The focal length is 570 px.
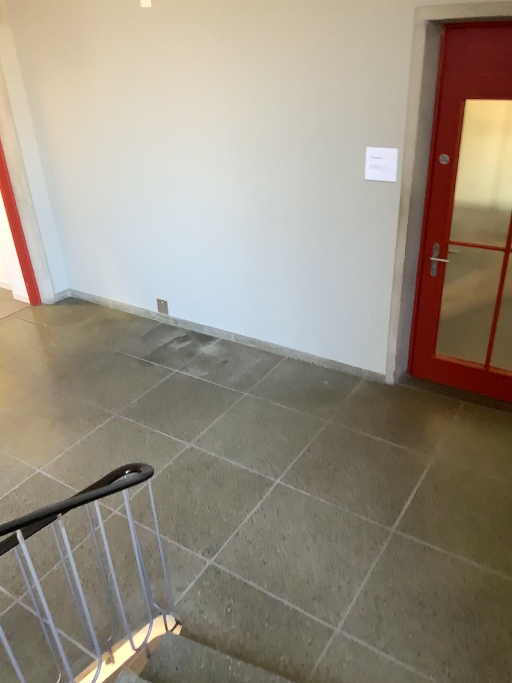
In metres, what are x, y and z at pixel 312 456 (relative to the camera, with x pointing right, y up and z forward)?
(0.36, -0.78, 3.60)

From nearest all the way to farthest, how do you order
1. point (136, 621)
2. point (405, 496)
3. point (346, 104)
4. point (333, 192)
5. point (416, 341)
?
1. point (136, 621)
2. point (405, 496)
3. point (346, 104)
4. point (333, 192)
5. point (416, 341)

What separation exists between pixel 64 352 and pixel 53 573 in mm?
2404

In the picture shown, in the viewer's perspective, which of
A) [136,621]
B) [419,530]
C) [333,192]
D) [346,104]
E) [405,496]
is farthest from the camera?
[333,192]

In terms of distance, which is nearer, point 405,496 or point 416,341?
point 405,496

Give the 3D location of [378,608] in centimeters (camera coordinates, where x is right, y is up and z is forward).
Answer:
(58, -128, 264)

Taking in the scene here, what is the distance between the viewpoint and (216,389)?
14.2ft

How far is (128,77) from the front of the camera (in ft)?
14.6

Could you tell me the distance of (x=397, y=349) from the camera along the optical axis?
4.16 metres

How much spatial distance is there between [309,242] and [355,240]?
1.20ft

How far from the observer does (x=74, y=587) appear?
75.1 inches

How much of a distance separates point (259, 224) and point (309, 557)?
2.47 meters

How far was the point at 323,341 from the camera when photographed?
4.49 m

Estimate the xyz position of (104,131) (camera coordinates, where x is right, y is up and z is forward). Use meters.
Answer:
(-1.29, 1.74, 4.86)

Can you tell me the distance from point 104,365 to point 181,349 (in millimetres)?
658

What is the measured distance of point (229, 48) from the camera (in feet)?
12.7

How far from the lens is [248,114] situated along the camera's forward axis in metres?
3.99

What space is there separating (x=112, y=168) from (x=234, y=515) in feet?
10.7

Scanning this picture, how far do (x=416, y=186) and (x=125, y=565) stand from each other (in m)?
2.84

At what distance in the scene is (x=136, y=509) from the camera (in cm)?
317

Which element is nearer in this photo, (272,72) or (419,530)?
(419,530)

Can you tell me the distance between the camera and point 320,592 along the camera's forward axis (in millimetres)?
2732

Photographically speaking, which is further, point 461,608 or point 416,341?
point 416,341
